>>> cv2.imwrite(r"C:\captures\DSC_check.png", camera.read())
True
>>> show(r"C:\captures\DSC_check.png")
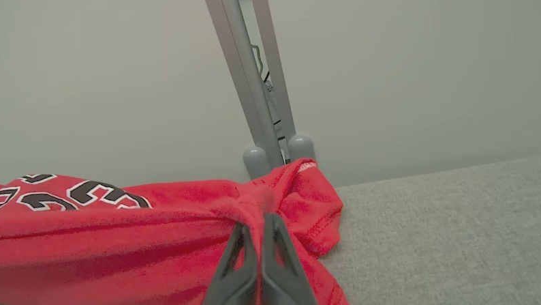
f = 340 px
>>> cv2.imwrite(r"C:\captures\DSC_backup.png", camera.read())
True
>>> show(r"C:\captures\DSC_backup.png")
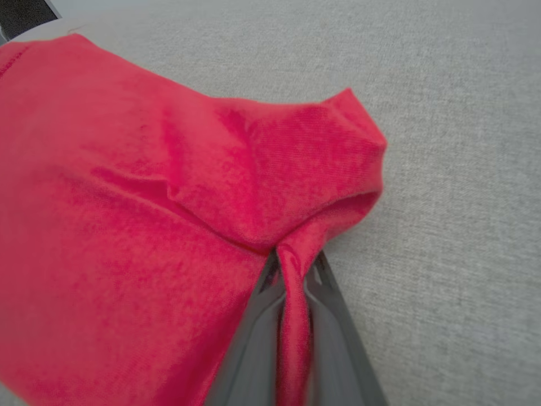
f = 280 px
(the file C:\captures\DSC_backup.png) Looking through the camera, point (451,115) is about 5.3 inches away.
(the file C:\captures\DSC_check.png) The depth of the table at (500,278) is 6.6 inches.
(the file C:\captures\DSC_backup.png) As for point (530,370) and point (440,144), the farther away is point (440,144).
